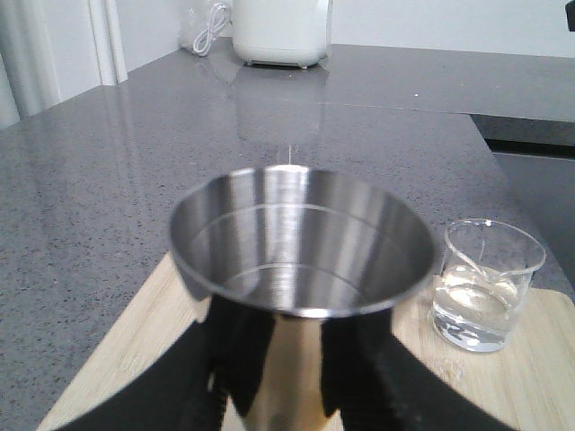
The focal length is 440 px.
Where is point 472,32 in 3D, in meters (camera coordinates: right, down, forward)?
(0.486, -0.435, 1.180)

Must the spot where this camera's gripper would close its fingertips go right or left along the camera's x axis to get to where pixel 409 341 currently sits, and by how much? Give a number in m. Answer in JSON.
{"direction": "right", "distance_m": 0.071}

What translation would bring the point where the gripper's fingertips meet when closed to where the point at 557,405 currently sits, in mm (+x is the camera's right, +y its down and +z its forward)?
(135, 71, 106)

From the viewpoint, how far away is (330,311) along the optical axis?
60 millimetres

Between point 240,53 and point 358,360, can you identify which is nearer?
point 358,360

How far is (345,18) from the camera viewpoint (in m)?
1.201

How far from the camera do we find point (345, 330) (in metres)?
0.064

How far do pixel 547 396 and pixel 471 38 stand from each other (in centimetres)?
114.9

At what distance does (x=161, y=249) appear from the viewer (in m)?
0.359

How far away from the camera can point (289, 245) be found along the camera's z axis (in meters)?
0.097

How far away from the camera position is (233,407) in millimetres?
93

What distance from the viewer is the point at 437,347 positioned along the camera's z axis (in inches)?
10.10

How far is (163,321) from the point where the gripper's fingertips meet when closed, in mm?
172

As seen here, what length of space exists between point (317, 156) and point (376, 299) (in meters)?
0.455

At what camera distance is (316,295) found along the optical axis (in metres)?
0.098

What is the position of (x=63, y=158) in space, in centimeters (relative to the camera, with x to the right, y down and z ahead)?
(-25.4, -4.4, 50.5)

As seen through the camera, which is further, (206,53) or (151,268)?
(206,53)

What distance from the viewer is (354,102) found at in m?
0.745

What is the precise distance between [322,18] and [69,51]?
0.478 metres

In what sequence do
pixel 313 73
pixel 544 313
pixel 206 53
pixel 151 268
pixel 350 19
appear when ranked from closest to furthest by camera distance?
pixel 544 313, pixel 151 268, pixel 313 73, pixel 206 53, pixel 350 19

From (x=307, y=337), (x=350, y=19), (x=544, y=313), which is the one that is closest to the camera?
(x=307, y=337)

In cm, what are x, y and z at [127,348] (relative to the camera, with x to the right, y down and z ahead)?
(-8.9, 8.4, 24.7)

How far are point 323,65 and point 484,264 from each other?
2.643ft

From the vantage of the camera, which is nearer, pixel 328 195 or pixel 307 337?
pixel 307 337

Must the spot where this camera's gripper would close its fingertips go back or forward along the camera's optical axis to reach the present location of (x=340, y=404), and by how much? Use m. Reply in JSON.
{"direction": "back", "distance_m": 0.035}

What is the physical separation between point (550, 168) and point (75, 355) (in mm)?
737

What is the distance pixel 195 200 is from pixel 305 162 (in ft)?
1.452
